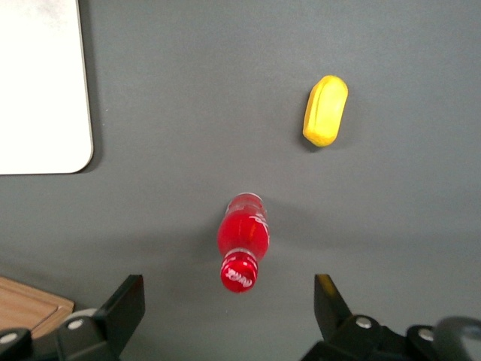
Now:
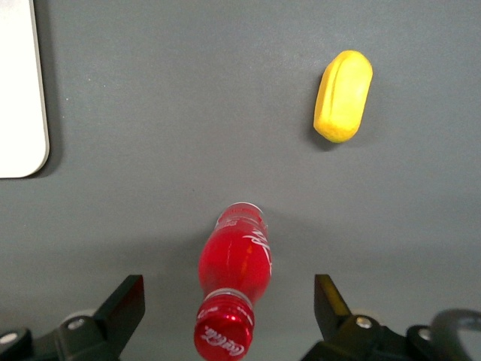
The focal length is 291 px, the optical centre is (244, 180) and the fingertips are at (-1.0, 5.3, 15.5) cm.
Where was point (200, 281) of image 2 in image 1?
[220, 247]
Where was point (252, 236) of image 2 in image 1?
[255, 217]
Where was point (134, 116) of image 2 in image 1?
[161, 123]
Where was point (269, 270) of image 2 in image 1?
[267, 241]
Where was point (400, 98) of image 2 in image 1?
[372, 111]
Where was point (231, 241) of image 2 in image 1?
[240, 220]
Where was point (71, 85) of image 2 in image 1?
[110, 99]
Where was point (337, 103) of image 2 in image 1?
[319, 117]
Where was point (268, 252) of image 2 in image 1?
[267, 228]
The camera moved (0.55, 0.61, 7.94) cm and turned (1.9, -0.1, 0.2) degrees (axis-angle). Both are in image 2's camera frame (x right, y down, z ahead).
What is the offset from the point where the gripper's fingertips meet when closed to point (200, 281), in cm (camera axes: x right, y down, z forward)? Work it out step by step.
Match in image 1: (220, 247)
Lens distortion: small
Corrected for the turn = (220, 247) rotated by (-1.9, 0.1, -0.2) degrees = (221, 257)
Shift in y = 257 − 281 = -24 px
Pixels from centre = 257 − 180 = 77 px
Depth = (focal length × move down − pixels from centre × move ahead) ÷ shift = (291 × 0.61 − 77 × 7.94) ÷ (-24) = (177.51 − 611.38) ÷ (-24) = -433.87 ÷ (-24) = 18.1 cm
Right of the camera = (x − centre x) × depth ÷ focal length = (200 − 244) × 18.1 ÷ 291 = -2.7 cm
Down from the camera = (y − centre y) × depth ÷ focal length = (281 − 180) × 18.1 ÷ 291 = 6.3 cm
Offset = (right, down, depth) − fingertips = (-2.7, 6.3, 18.1) − (-1.0, 5.3, 15.5) = (-1.7, 1.0, 2.6) cm
Between the fingers? no
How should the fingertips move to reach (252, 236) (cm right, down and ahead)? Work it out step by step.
Match in image 1: (255, 217)
Lens distortion: small
Corrected for the turn = (255, 217) rotated by (-1.9, 0.1, -0.2) degrees = (256, 227)
Shift in y = 227 − 236 = -9 px, too small to triangulate
Depth by eye ≈ 19.5 cm
Right of the camera = (x − centre x) × depth ÷ focal length = (252 − 244) × 19.5 ÷ 291 = 0.5 cm
Down from the camera = (y − centre y) × depth ÷ focal length = (236 − 180) × 19.5 ÷ 291 = 3.8 cm
Offset = (right, down, depth) − fingertips = (0.5, 3.8, 19.5) − (-1.0, 5.3, 15.5) = (1.5, -1.5, 4.0) cm
Between the fingers? no
